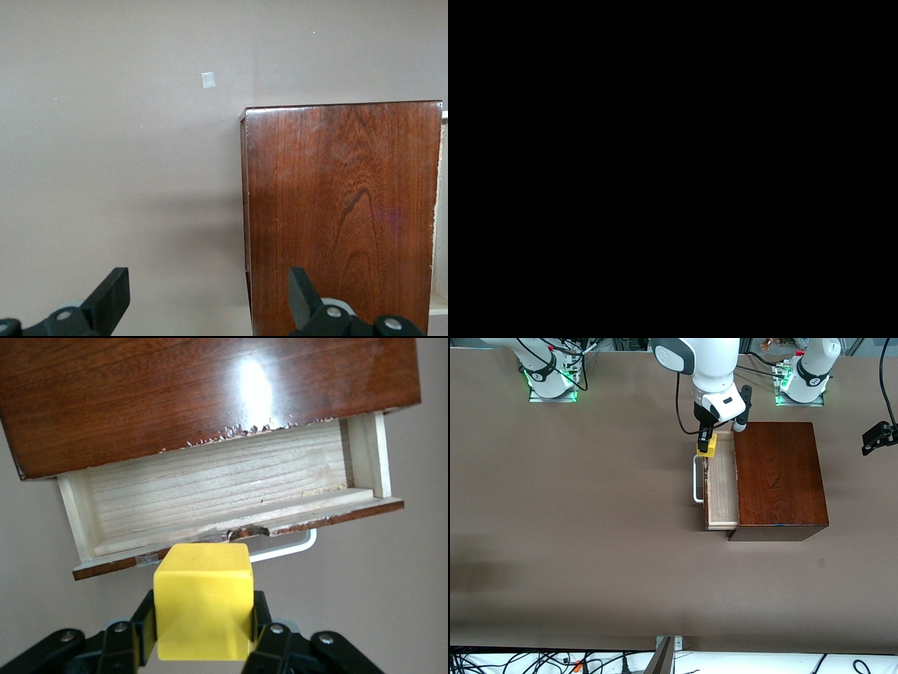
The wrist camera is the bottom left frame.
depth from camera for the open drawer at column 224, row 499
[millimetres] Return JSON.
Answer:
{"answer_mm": 311}
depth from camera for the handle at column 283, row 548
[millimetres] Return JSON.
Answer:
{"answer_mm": 346}
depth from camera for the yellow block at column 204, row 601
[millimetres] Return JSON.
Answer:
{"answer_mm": 134}
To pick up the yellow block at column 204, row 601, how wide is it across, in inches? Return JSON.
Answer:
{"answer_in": 2.0}
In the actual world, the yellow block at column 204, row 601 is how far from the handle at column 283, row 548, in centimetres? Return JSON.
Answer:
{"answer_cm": 22.8}
